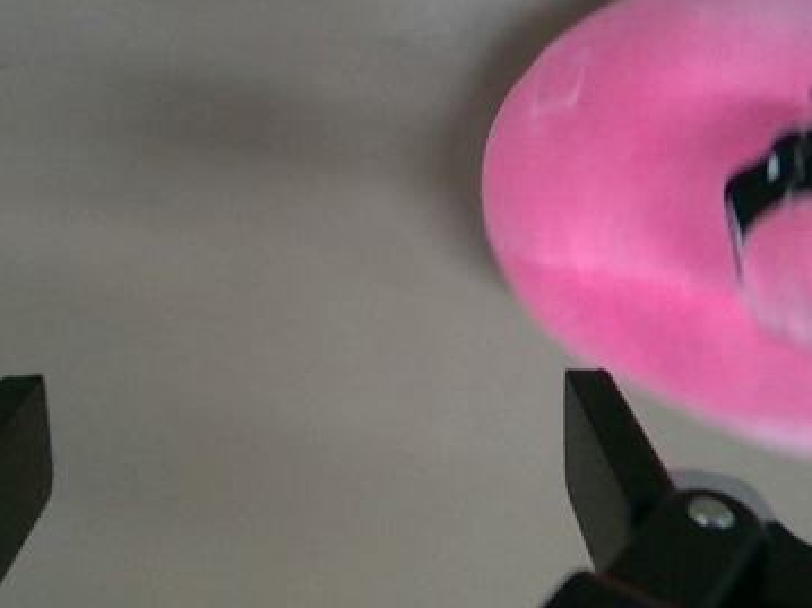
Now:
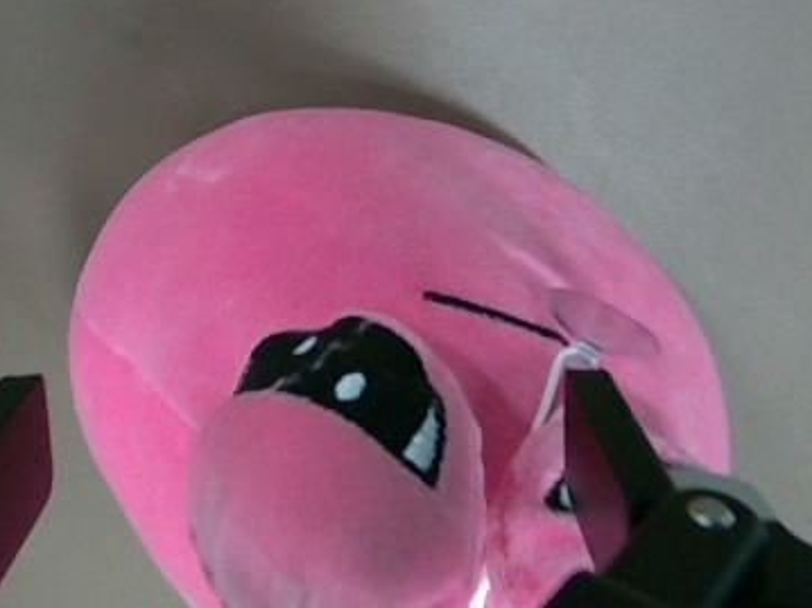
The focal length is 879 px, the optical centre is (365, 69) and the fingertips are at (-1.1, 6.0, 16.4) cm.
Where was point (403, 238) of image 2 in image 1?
[764, 64]
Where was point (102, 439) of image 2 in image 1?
[598, 339]
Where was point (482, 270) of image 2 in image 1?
out of view
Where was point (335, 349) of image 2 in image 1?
[802, 155]
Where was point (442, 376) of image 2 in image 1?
out of view
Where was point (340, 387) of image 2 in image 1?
out of view
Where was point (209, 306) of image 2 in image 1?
[644, 189]
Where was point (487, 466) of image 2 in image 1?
out of view
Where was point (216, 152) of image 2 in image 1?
[553, 83]
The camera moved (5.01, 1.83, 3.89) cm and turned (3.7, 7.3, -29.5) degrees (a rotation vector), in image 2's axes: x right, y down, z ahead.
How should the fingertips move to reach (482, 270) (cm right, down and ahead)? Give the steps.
Same point in image 1: out of view, so can't triangulate
Depth ≈ 21.9 cm
Right of the camera = (x - centre x) × depth / focal length = (482 - 365) × 21.9 / 879 = 2.9 cm
Down from the camera = (y - centre y) × depth / focal length = (270 - 69) × 21.9 / 879 = 5.0 cm
Offset = (right, down, depth) - fingertips = (2.9, 5.0, 21.9) - (-1.1, 6.0, 16.4) = (4.0, -1.0, 5.5) cm
Between the fingers? no
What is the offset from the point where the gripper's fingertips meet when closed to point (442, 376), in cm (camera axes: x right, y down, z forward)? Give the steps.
Same point in image 1: out of view, so can't triangulate
Depth ≈ 17.6 cm
Right of the camera = (x - centre x) × depth / focal length = (442 - 365) × 17.6 / 879 = 1.5 cm
Down from the camera = (y - centre y) × depth / focal length = (376 - 69) × 17.6 / 879 = 6.1 cm
Offset = (right, down, depth) - fingertips = (1.5, 6.1, 17.6) - (-1.1, 6.0, 16.4) = (2.6, 0.1, 1.2) cm
Between the fingers? maybe
